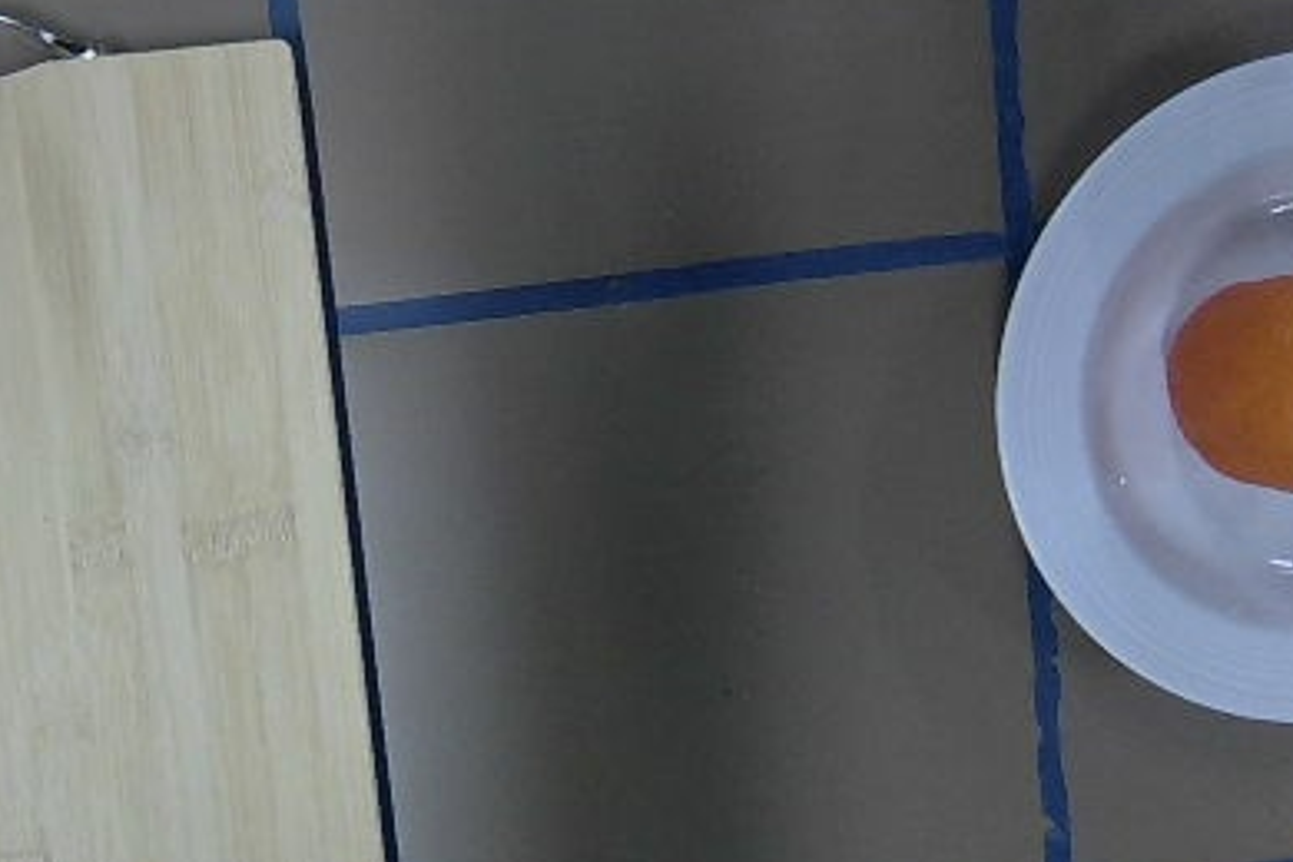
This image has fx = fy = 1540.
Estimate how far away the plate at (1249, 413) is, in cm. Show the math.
Real span ≈ 21.7 cm
Endpoints: (1249, 64), (1249, 714)
Span in pixels = 714 − 64 = 650 px
Depth = focal length × real span / span in pixels = 1540 × 21.7 / 650 = 51.4 cm
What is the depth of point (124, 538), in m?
0.52
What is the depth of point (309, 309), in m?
0.52
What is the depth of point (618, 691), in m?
0.54
